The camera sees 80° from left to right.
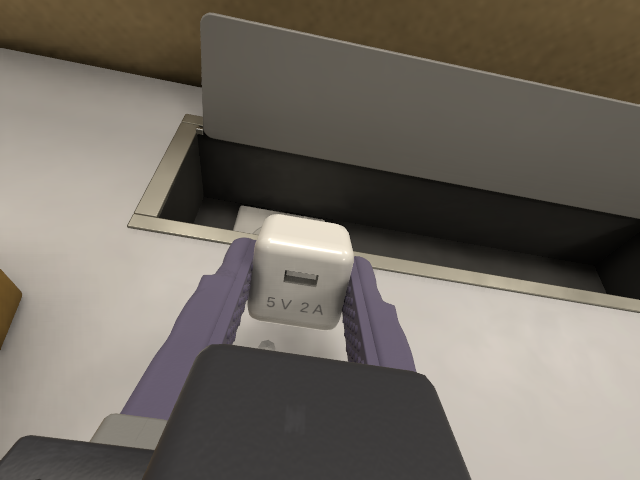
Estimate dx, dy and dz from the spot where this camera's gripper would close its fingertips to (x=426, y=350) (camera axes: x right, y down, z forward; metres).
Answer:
(0.071, 0.053, 0.053)

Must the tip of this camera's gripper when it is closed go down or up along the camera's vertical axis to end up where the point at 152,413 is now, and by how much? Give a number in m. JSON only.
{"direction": "down", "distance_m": 0.023}

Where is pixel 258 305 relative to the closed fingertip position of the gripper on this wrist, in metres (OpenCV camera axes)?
(-0.015, 0.014, -0.023)

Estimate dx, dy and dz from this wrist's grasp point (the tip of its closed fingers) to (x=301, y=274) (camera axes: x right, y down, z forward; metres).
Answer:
(0.002, 0.002, -0.026)

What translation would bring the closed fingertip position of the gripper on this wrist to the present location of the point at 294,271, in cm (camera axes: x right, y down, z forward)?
(-0.1, 0.1, -2.7)

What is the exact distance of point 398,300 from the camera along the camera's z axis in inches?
9.38

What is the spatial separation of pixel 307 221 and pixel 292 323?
0.04 m

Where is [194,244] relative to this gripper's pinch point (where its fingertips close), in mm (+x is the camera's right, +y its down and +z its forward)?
(-70, -8, 70)

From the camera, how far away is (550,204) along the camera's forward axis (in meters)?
0.34

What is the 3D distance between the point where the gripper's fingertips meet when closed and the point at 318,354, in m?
0.07

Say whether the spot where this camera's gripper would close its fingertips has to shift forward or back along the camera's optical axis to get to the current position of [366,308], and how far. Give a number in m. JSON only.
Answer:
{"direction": "back", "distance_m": 0.041}

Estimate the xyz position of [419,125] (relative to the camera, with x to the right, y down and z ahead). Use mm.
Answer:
(75, -87, 287)

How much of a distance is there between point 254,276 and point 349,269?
0.118 feet

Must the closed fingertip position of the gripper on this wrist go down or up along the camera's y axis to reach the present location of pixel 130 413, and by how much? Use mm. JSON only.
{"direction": "down", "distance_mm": 22}

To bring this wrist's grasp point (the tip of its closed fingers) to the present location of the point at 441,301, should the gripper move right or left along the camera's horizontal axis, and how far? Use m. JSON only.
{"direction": "right", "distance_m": 0.086}

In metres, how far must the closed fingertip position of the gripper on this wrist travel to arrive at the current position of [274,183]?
0.20

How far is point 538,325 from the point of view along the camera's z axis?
0.24 m

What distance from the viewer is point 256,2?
289 mm

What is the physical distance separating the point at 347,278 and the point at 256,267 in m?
0.03

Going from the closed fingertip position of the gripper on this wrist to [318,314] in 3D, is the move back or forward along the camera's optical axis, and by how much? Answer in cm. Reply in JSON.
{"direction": "back", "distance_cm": 2.1}
